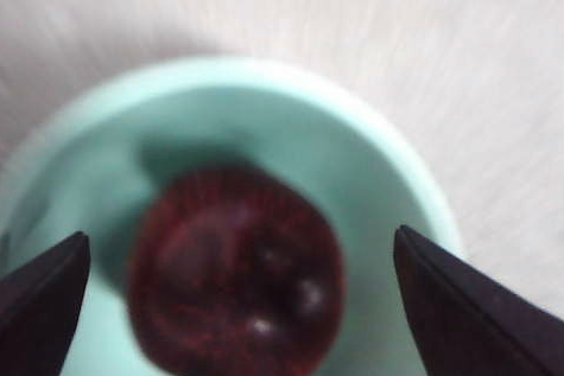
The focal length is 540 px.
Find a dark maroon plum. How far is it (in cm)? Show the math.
Position in the image: (236, 291)
Opposite edges: (139, 236), (337, 329)
Size in pixels = √((337 - 139)² + (329 - 236)²) = 219 px
True size ≈ 5.8 cm
Depth = focal length × true size / size in pixels = 540 × 5.8 / 219 = 14.3 cm
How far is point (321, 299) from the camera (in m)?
0.14
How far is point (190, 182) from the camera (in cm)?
15.3
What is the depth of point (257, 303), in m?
0.13
